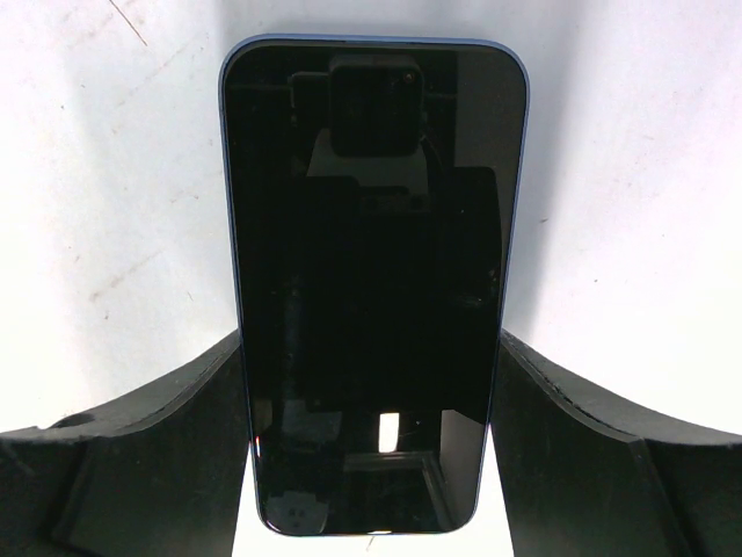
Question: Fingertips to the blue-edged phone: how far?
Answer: Roughly 3.9 centimeters.

